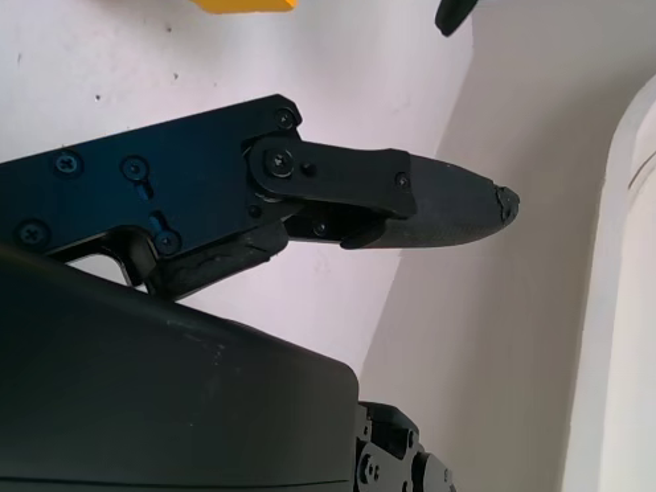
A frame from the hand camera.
1. Looking at this photo, is the point at 344,106 farther from the camera than the point at 224,221?
1) Yes 2) No
1
2. Tell me the distance from the camera to the point at 58,0.
1) 22cm 2) 6cm 3) 11cm
1
3. Which is at less depth: the point at 316,312 or the point at 61,81?
1) the point at 316,312 2) the point at 61,81
2
